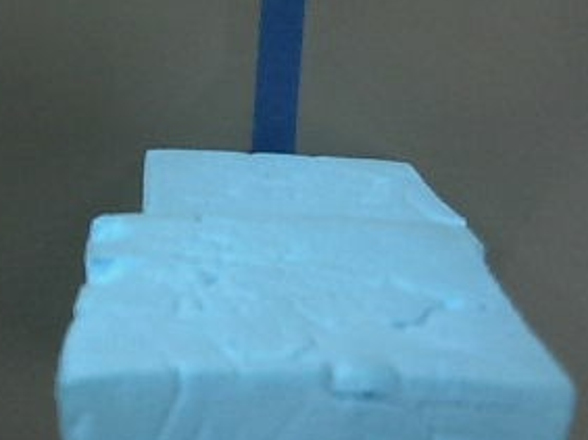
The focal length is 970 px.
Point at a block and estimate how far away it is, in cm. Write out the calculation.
Pixel: (315, 418)
Edges: (59, 384), (570, 384)
Apparent size = 570 − 59 = 511 px
Real size ≈ 6.2 cm
Distance = focal length × real size / apparent size = 970 × 6.2 / 511 = 11.8 cm
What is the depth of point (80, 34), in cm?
21.8
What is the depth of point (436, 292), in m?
0.137
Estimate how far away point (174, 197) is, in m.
0.198
